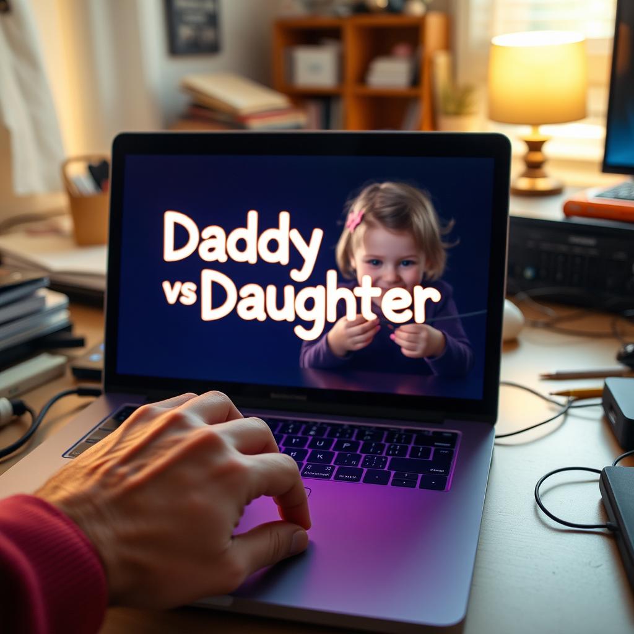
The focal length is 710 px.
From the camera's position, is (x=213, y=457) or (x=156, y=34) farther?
(x=156, y=34)

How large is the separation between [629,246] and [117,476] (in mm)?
827

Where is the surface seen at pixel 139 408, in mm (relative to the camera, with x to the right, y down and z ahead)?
(-148, 77, 593)

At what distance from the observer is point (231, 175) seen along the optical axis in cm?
79

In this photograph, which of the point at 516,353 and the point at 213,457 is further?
the point at 516,353

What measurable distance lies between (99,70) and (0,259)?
3.05 feet

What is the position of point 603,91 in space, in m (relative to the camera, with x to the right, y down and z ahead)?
(0.78, -0.61, 1.94)

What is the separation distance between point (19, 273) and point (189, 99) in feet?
4.63

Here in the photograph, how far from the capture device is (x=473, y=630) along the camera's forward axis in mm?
497

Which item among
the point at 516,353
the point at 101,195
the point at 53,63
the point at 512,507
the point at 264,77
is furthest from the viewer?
the point at 264,77

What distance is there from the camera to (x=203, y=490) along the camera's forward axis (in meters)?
0.50

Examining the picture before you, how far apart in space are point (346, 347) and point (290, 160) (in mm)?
211

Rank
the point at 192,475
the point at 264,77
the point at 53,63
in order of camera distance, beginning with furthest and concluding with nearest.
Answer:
the point at 264,77 → the point at 53,63 → the point at 192,475

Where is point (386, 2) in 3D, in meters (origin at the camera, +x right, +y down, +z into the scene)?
(0.20, -0.93, 2.11)

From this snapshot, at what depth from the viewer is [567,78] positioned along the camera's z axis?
1516 mm

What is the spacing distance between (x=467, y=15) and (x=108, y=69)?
3.54ft

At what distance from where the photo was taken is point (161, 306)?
0.81 m

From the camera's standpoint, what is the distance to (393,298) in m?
0.75

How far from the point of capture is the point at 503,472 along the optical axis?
69 cm

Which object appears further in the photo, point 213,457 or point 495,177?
point 495,177

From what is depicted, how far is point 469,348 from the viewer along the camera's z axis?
0.73 metres

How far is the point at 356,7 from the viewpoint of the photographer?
2.19m

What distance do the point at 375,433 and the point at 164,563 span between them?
286mm
